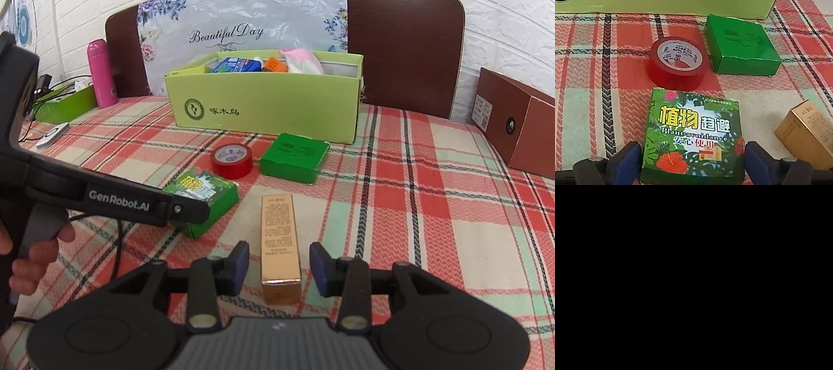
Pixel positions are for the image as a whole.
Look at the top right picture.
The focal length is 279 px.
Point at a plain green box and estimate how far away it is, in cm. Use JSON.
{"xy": [742, 48], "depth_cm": 24.1}
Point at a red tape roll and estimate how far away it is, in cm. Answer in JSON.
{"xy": [676, 64], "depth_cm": 20.9}
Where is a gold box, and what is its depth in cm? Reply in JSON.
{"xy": [813, 140], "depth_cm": 17.3}
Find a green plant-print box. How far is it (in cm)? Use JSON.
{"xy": [693, 137], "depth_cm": 15.5}
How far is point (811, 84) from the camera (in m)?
0.26
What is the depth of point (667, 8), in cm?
27.5
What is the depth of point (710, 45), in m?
0.25
